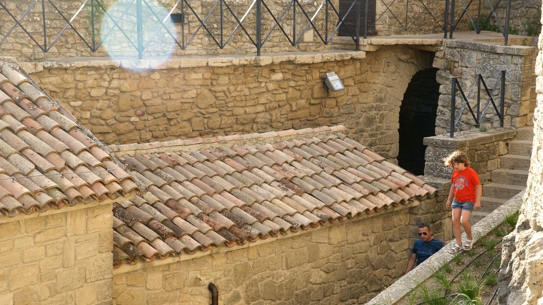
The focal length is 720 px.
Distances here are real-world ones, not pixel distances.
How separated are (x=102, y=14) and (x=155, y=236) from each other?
4.35 meters

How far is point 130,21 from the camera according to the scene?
9.76 m

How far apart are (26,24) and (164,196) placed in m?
3.36

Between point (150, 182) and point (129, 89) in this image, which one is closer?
point (150, 182)

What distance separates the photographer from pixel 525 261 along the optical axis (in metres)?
4.51

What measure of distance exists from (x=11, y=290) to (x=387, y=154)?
7602 millimetres

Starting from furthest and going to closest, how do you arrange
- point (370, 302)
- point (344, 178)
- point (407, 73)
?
point (407, 73) → point (344, 178) → point (370, 302)

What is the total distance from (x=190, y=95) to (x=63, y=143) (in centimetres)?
365

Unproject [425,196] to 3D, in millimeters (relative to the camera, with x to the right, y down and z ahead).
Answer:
(1816, 516, 8445)

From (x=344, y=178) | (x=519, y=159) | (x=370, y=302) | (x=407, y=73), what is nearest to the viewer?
(x=370, y=302)

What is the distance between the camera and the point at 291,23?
11.0 metres

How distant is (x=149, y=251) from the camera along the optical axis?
6.00 m

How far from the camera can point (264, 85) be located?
988 centimetres

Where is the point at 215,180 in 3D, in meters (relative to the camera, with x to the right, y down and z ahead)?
(-0.58, 0.29, 7.45)

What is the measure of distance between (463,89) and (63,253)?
295 inches

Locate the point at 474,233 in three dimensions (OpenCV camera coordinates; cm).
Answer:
(204, 82, 719)

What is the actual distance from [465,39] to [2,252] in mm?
8449

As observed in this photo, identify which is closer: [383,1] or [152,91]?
[152,91]

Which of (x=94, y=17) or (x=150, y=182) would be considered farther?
(x=94, y=17)

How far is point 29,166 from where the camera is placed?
5230 mm

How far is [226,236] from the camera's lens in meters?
6.58

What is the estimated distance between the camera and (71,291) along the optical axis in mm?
5508

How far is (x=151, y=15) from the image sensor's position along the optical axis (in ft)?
33.0
